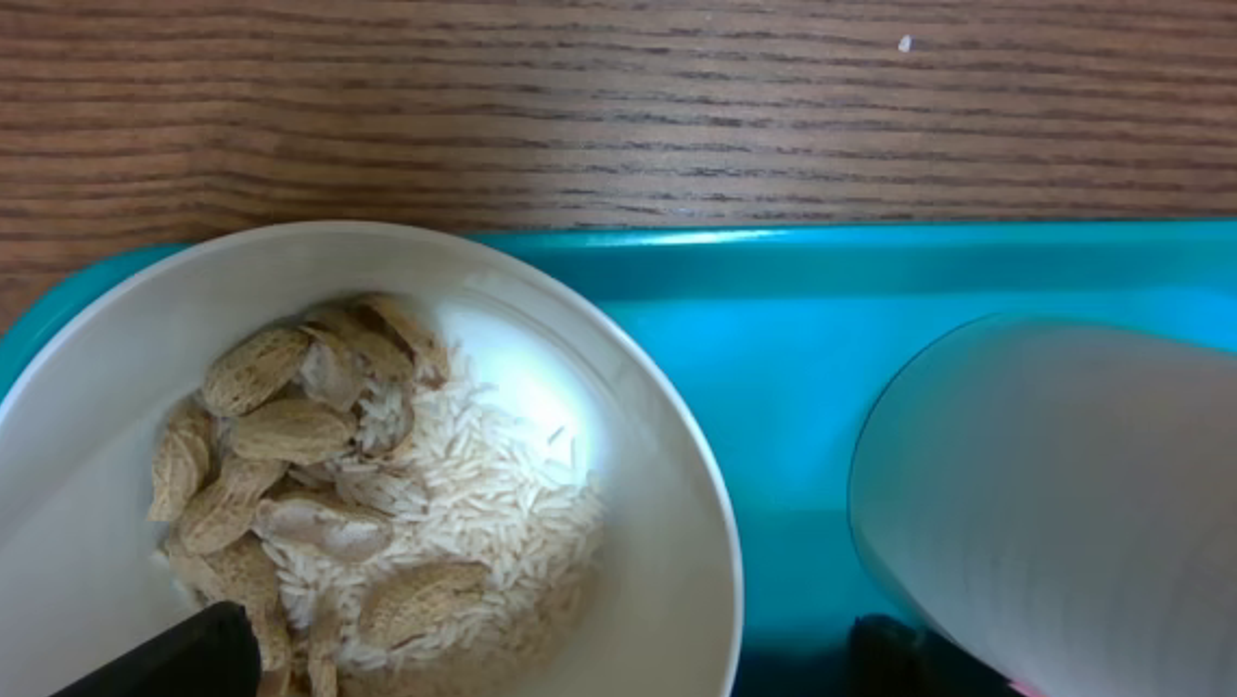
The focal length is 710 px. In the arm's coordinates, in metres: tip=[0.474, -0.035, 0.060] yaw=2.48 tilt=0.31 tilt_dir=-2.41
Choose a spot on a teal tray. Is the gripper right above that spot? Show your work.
Teal tray: pixel (795, 311)
Going straight down, the gripper lands at: (533, 515)
Gap right in the image: about 0.055 m
Gap up in the image: about 0.043 m
Image right, in the arm's axes = (cos(yaw), sin(yaw)) = (cos(2.48), sin(2.48)) = (-0.789, 0.614)
Image up, in the arm's axes = (-sin(yaw), cos(yaw)) = (-0.614, -0.789)
Move = gap right * image right + gap up * image up = 0.055 * (-0.789, 0.614) + 0.043 * (-0.614, -0.789) = (-0.070, 0.000) m
Target = tip + move = (0.474, -0.035) + (-0.070, 0.000) = (0.404, -0.035) m
Distance to move = sqrt((-0.070)^2 + 0.000^2) = 0.070 m
Lined up (within 0.02 m)? 0.070 >= 0.02, so no
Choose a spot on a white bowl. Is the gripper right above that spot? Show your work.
White bowl: pixel (66, 596)
Going straight down, the gripper lands at: (533, 515)
Gap right in the image: about -0.081 m
Gap up in the image: about -0.006 m
Image right, in the arm's axes = (cos(yaw), sin(yaw)) = (cos(2.48), sin(2.48)) = (-0.789, 0.614)
Image up, in the arm's axes = (-sin(yaw), cos(yaw)) = (-0.614, -0.789)
Move = gap right * image right + gap up * image up = -0.081 * (-0.789, 0.614) + (-0.006) * (-0.614, -0.789) = (0.068, -0.045) m
Target = tip + move = (0.474, -0.035) + (0.068, -0.045) = (0.542, -0.080) m
Distance to move = sqrt(0.068^2 + (-0.045)^2) = 0.082 m
Lined up (within 0.02 m)? 0.082 >= 0.02, so no
